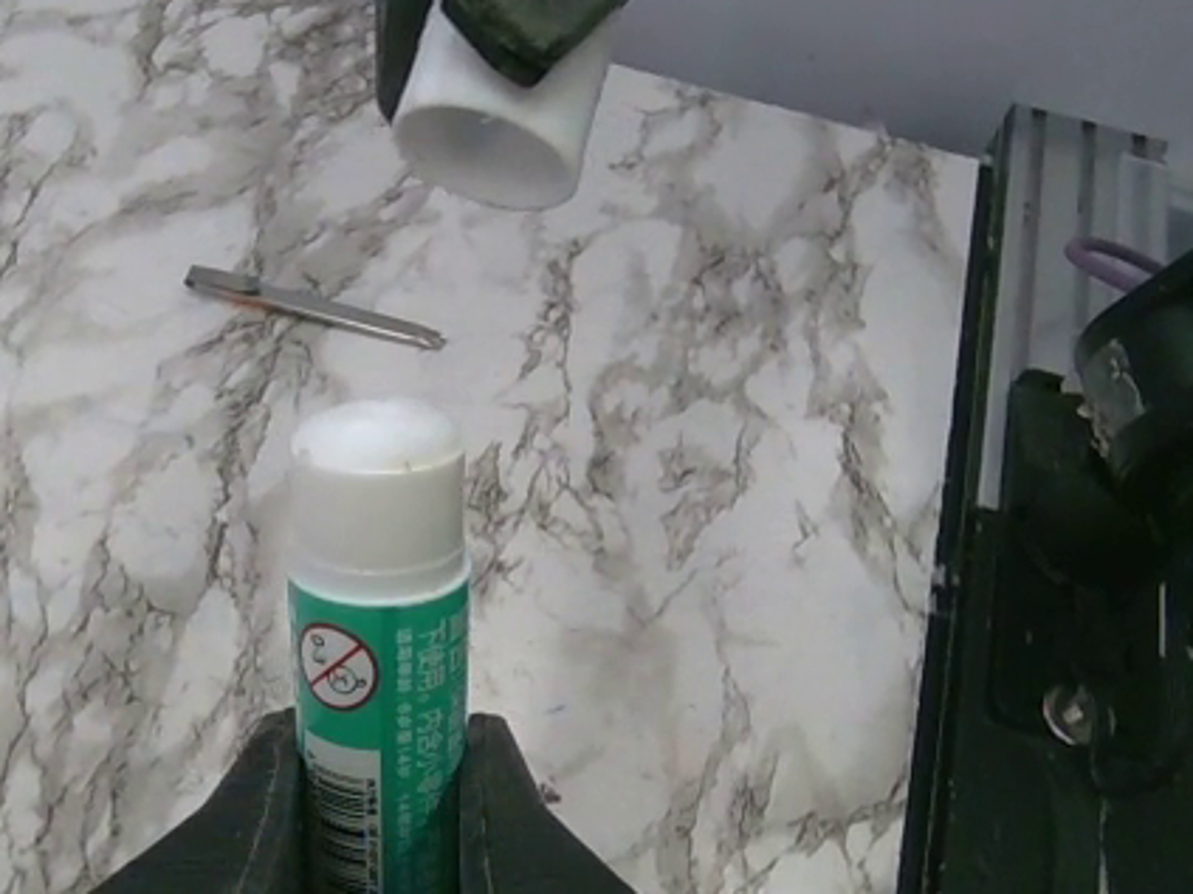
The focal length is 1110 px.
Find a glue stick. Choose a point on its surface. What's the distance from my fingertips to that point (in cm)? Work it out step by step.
Where the fingertips would meet: at (393, 743), depth ≈ 14.9 cm
Glue stick: at (382, 568), depth ≈ 10.8 cm
Ahead = object depth - fingertip depth = 10.8 - 14.9 = -4.1 cm
Right of the fingertips ≈ 0.1 cm
Down from the fingertips ≈ -2.2 cm
Total distance = √(ahead² + right² + down²) = √((-4.1)² + 0.1² + (-2.2)²) = 4.7 cm
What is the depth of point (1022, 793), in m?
0.451
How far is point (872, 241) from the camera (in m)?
0.603
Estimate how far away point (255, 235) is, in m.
0.573
